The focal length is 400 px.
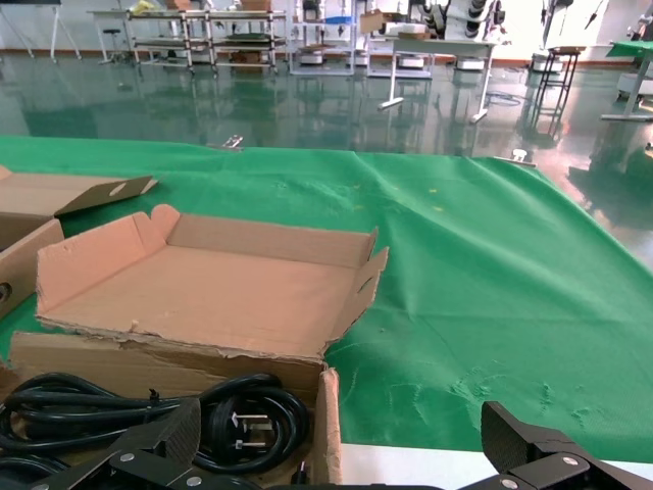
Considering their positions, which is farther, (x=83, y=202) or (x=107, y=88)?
(x=107, y=88)

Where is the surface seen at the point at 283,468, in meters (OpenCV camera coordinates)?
(-0.027, 0.130, 0.233)

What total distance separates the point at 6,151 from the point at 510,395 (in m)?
0.886

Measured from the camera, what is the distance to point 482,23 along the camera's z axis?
102.26 inches

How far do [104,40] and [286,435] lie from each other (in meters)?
6.346

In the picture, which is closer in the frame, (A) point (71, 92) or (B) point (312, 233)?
(B) point (312, 233)

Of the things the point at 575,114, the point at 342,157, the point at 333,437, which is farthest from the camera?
the point at 575,114

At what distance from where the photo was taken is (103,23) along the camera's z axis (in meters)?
5.126

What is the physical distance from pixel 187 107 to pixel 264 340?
3898 millimetres

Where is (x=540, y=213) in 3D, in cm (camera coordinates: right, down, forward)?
(27.7, -4.3, 52.1)

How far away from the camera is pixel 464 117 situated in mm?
3279

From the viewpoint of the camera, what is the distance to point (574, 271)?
416 mm

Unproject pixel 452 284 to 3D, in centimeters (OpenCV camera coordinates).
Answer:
(12.3, 3.7, 39.6)

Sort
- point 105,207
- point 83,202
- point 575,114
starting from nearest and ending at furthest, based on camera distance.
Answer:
point 83,202
point 105,207
point 575,114

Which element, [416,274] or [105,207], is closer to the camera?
[416,274]

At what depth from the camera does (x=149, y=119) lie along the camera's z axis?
3.446 m

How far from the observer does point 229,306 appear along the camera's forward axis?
33.3cm

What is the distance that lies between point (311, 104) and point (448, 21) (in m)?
1.418

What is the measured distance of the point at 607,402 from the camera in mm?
281

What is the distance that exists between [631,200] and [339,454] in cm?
246.9

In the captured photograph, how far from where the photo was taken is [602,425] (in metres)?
0.266

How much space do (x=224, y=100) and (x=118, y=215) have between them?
3691 millimetres

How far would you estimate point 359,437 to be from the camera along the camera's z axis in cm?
26.1
